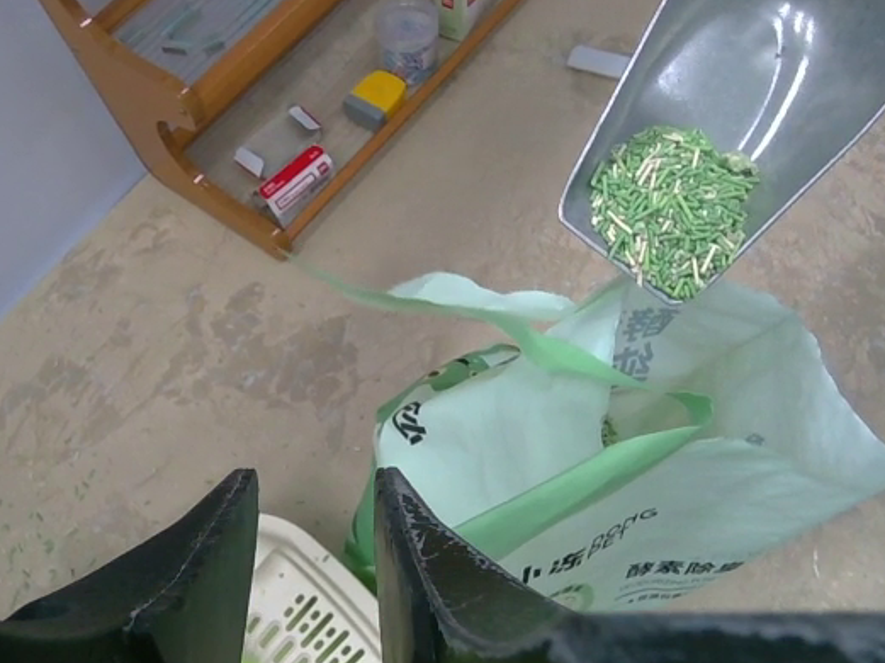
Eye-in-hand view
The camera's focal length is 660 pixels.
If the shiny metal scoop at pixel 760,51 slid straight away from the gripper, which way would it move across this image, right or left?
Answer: right
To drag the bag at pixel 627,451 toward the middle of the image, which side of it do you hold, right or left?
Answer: left
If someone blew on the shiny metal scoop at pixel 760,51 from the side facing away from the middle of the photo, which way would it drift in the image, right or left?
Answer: left
